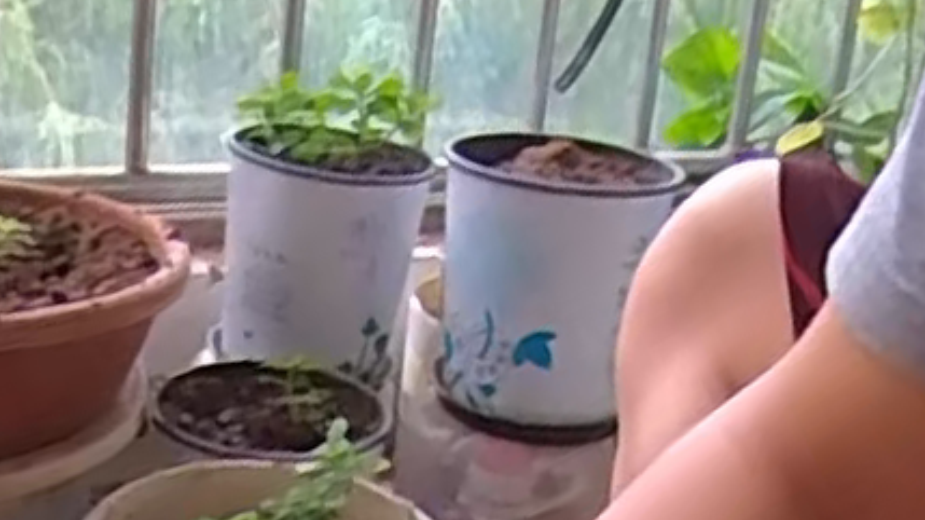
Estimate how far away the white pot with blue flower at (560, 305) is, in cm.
94.5
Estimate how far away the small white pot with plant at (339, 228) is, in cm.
101.1
